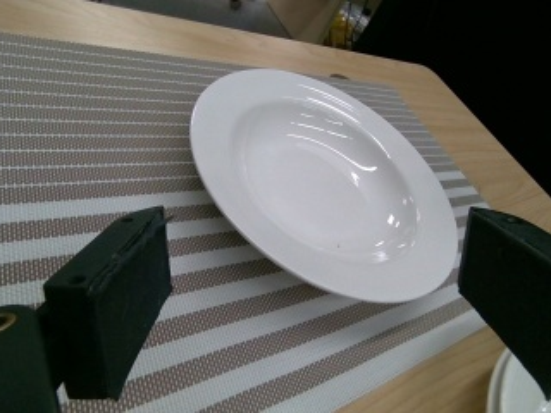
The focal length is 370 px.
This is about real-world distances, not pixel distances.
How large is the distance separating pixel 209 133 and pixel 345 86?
0.825 ft

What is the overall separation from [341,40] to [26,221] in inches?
75.22

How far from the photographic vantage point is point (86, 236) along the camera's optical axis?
0.197 metres

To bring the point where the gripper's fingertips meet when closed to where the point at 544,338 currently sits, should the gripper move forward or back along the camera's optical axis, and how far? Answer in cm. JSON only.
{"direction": "back", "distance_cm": 4.3}

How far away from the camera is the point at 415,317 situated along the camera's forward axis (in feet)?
0.839

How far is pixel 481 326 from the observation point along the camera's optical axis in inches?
10.92

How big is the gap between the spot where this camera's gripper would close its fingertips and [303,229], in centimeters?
14.6

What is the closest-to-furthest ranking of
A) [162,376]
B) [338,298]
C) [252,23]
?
[162,376] → [338,298] → [252,23]

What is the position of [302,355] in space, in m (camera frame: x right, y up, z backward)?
(0.015, -0.082, -0.205)

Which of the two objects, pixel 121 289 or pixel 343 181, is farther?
pixel 343 181

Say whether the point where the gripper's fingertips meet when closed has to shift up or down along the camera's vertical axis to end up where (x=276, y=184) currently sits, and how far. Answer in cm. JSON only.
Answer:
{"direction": "up", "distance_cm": 2.2}

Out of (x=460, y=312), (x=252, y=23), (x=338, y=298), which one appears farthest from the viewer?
(x=252, y=23)

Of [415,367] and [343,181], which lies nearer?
[415,367]

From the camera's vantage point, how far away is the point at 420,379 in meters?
0.227

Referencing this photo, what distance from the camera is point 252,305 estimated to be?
0.692 feet

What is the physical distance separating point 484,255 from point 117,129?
233 millimetres

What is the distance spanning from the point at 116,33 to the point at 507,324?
1.119ft

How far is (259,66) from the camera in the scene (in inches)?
14.85

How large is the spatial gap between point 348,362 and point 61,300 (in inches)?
7.33

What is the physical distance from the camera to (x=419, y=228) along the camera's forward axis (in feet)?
0.883

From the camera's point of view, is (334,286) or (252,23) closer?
(334,286)

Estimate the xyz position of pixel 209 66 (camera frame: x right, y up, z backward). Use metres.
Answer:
(-0.060, 0.128, -0.340)

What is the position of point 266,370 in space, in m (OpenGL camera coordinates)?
(-0.005, -0.085, -0.191)

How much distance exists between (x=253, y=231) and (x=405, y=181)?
0.160 m

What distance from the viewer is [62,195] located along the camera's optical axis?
20.4 cm

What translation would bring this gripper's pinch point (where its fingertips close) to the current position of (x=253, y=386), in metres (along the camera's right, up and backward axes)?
(-0.023, -0.083, -0.072)

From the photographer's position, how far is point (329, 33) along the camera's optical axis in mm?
1786
